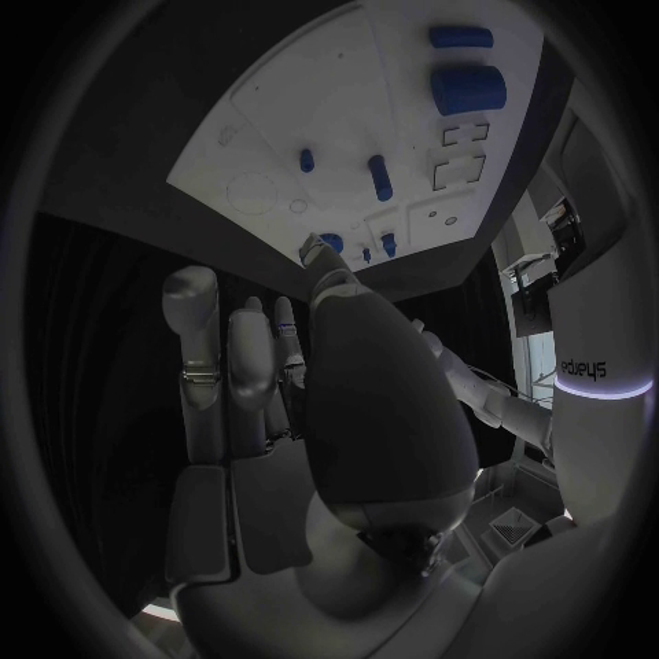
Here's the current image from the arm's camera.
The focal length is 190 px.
Q: Which is at less depth: the point at (444, 247) or the point at (249, 184)?
A: The point at (249, 184).
Q: The point at (396, 181) and the point at (364, 144): distance?
A: Roughly 8 cm.
Q: Determine the distance from the point at (475, 195) to the point at (306, 199).
A: Roughly 27 cm.
